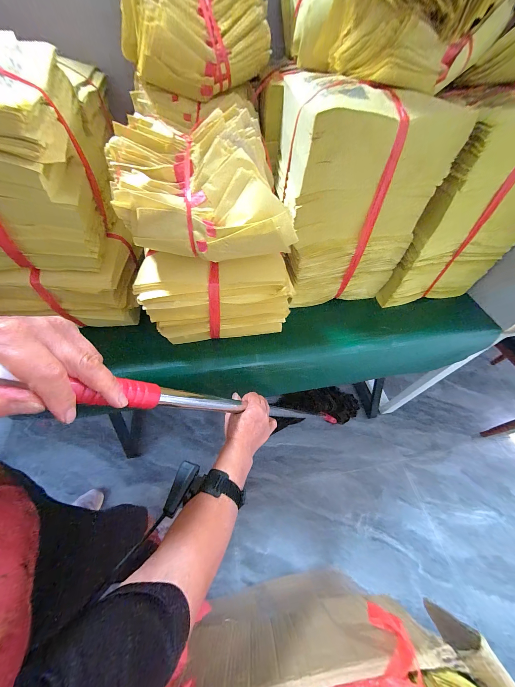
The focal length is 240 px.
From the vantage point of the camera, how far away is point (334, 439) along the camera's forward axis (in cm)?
115.1

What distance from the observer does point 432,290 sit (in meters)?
0.635

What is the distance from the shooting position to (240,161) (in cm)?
29.8

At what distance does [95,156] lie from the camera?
466 mm

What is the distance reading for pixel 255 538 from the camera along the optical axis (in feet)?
3.080

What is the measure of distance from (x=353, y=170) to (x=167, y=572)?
591 millimetres

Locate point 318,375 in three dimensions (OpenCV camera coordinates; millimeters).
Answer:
(154, 82, 593)

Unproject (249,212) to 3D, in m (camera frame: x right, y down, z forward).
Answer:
(-0.011, -0.167, 0.301)

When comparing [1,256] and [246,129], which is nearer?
[246,129]

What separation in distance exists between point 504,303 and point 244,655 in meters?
0.941

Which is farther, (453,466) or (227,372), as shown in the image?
(453,466)

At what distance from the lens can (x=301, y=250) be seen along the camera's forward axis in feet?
1.578

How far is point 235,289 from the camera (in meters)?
0.410

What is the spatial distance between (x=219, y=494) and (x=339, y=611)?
471 mm

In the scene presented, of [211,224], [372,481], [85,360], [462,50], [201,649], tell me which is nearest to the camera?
[85,360]

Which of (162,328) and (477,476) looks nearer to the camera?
(162,328)

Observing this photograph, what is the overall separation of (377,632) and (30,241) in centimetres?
89.1

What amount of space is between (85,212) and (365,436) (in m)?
1.322

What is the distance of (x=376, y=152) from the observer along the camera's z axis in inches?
14.38

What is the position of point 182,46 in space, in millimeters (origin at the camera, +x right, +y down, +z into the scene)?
(-120, -476, 378)

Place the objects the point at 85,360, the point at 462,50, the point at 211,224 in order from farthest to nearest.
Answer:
the point at 462,50 → the point at 211,224 → the point at 85,360

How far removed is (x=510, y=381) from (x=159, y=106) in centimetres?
224.6

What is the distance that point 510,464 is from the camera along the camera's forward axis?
3.752 ft
